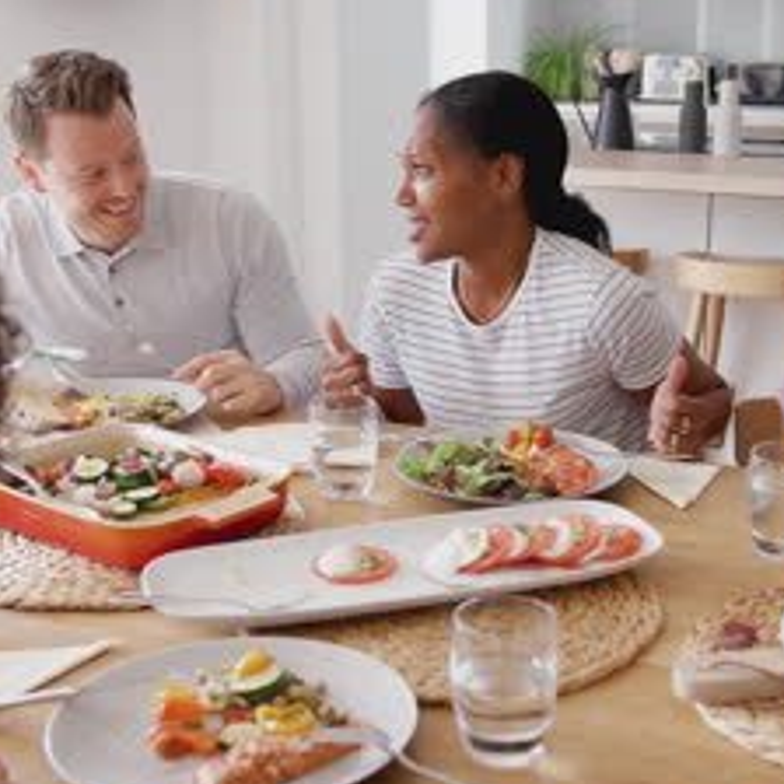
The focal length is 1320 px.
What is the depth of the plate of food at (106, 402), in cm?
209.3
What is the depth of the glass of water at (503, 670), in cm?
110.5
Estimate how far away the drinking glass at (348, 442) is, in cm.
173.2
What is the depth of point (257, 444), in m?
1.956
